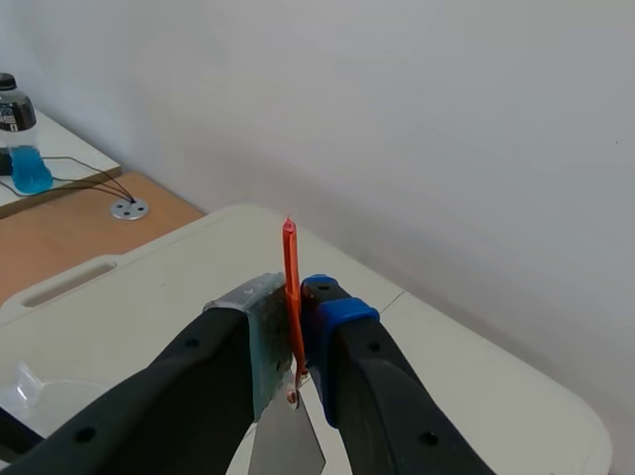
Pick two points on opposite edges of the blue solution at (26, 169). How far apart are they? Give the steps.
Real size ≈ 6.3 cm
Opposite edges: (12, 177), (42, 162)
Size in pixels = √((42 − 12)² + (177 − 162)²) = 34 px
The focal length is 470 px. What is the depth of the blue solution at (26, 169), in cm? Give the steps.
Depth = focal length × real size ÷ size in pixels = 470 × 6.3 ÷ 34 = 87.1 cm
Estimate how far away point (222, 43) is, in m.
0.732
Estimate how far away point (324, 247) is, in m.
0.613
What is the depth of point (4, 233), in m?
0.841
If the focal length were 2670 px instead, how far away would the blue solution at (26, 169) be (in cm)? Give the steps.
Depth = focal length × real size ÷ size in pixels = 2670 × 6.3 ÷ 34 = 494.7 cm
